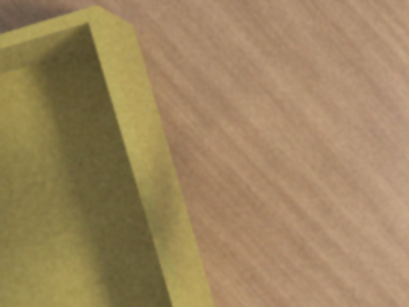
Q1. Which has the larger distance to the camera, the spot at pixel (139, 295) or the spot at pixel (15, 42)? Reply in plain English.
A1. That would be the spot at pixel (139, 295).

Q2. Along the camera's depth axis, how much farther is the spot at pixel (13, 266) than the spot at pixel (107, 69)? Reply in plain English.
A2. 1.9 inches, approximately.

Q3. what depth is the spot at pixel (260, 109) at
Reply in plain English.
A3. Maybe 7.1 inches.

Q4. Need depth of the tray at (18, 257) from the camera. Reply in plain English.
A4. It's 7.5 inches away.

